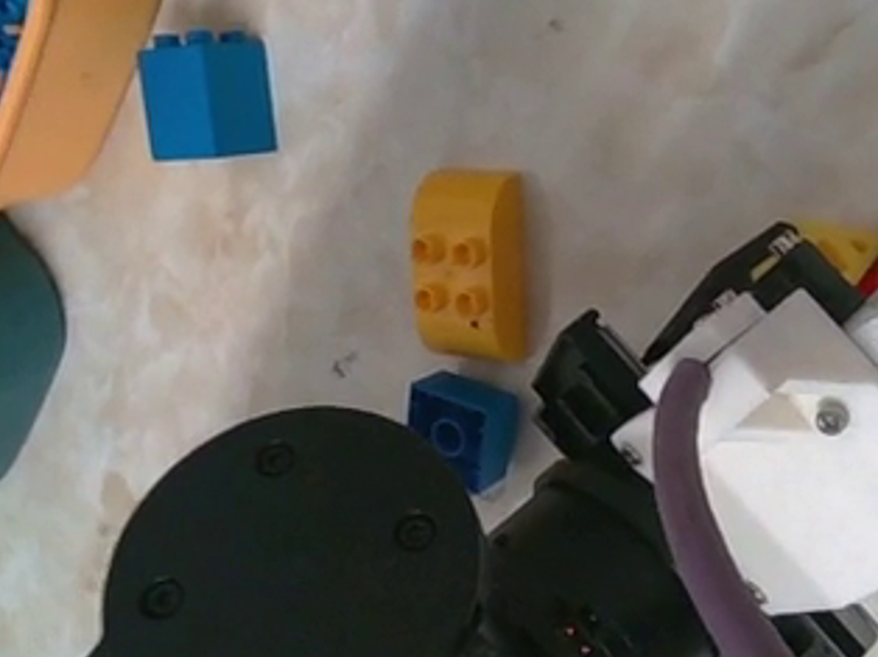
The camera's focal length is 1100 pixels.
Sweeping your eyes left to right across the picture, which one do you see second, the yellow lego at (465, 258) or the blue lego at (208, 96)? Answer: the yellow lego
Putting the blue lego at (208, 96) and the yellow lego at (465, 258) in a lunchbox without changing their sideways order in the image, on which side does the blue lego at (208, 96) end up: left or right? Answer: left
